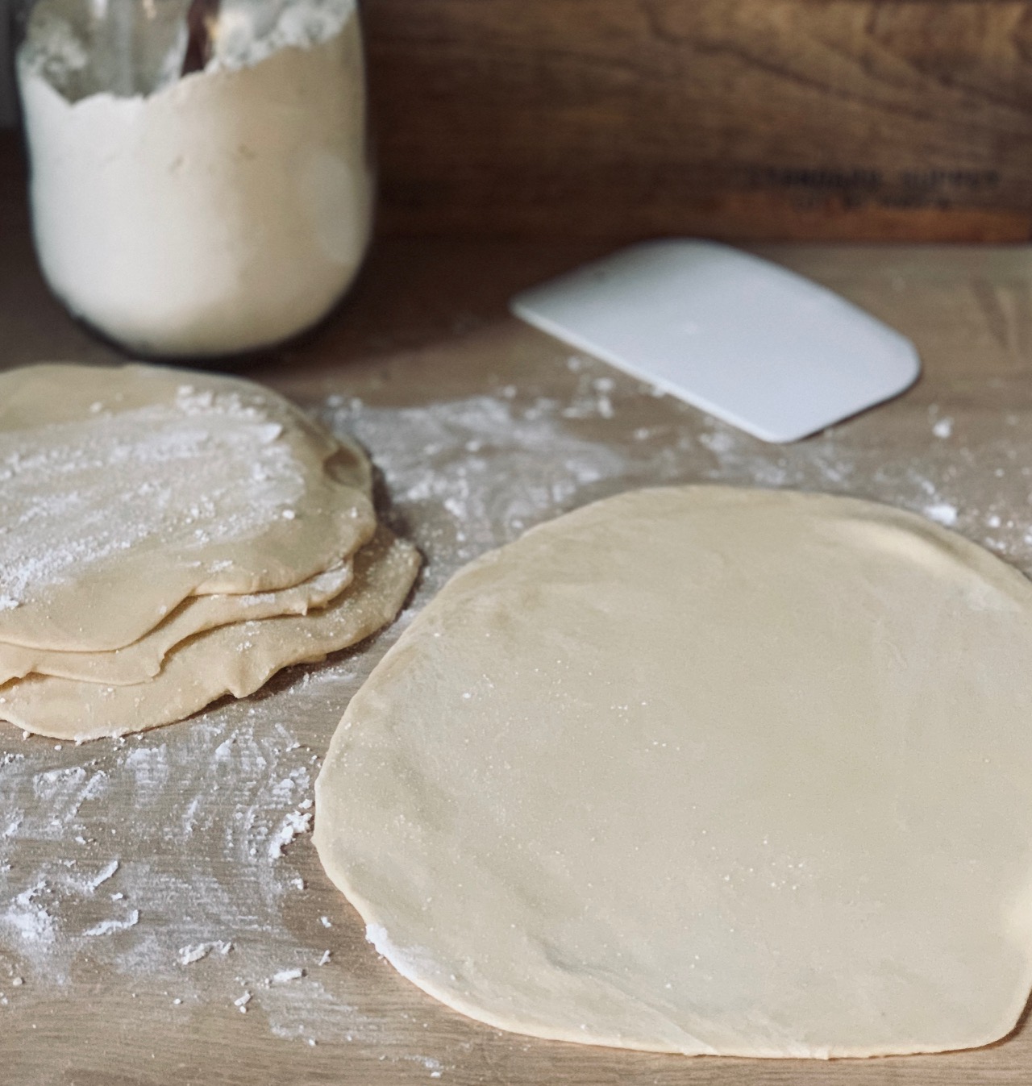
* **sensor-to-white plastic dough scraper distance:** 25.5in
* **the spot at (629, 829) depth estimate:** 19.0in
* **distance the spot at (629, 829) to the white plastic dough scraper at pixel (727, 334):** 8.7in
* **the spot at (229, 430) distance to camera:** 22.8in
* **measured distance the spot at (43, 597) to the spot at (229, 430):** 3.4in
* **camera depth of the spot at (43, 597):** 20.4in
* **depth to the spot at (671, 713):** 20.0in
